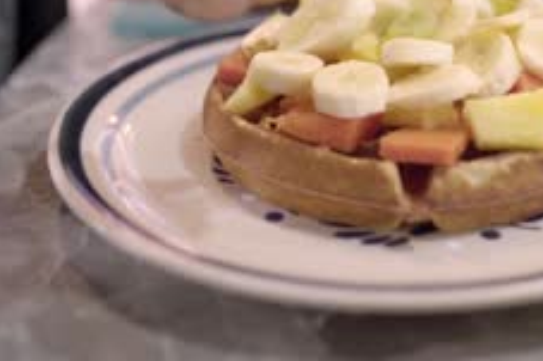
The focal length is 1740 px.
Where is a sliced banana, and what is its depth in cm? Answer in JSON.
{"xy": [328, 22], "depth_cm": 68.8}
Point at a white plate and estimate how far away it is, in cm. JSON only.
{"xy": [403, 268], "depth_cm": 61.9}
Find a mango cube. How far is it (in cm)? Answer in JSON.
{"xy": [517, 120], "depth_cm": 64.9}
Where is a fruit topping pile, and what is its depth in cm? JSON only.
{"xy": [417, 72], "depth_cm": 66.6}
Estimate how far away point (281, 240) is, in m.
0.639
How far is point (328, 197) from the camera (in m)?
0.647
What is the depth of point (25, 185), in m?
0.720
